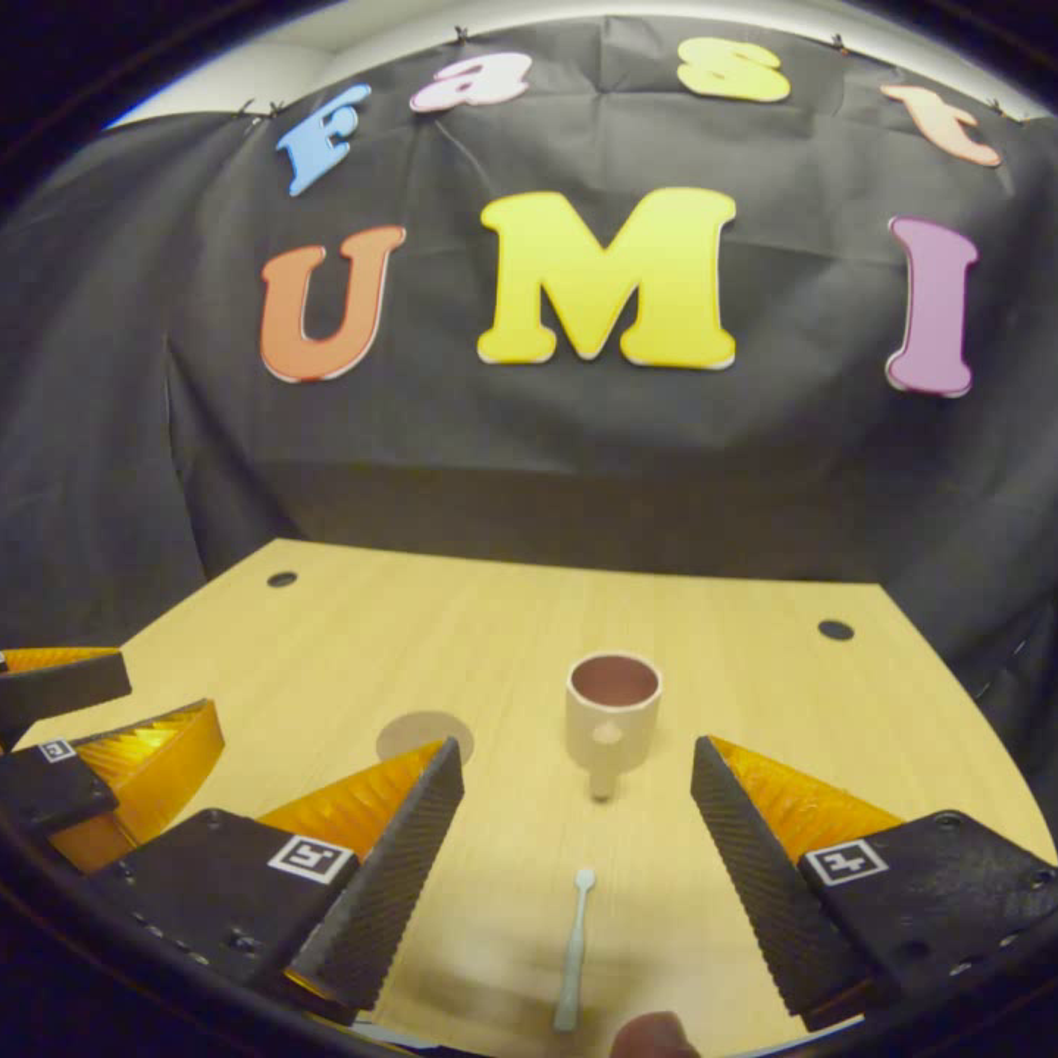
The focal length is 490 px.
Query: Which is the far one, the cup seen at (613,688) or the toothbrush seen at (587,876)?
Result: the cup
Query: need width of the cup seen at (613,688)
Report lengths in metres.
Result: approximately 0.060 m
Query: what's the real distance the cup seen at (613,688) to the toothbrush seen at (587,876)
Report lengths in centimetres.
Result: approximately 16.3 cm
